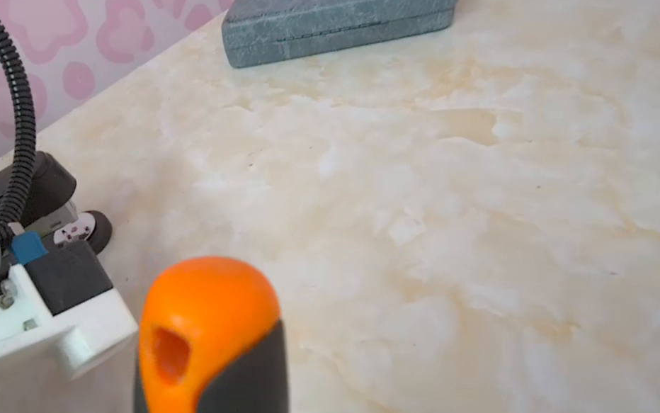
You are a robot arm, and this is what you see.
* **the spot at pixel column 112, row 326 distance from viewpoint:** 17 centimetres
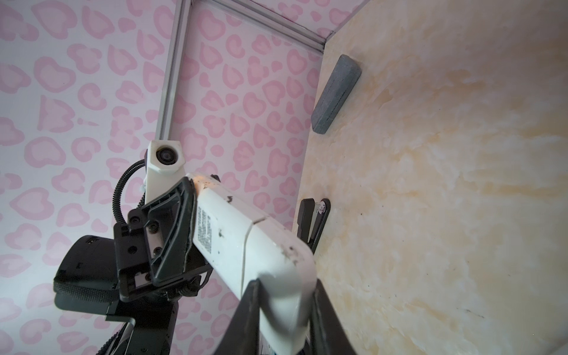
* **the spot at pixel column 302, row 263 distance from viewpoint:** 8 centimetres
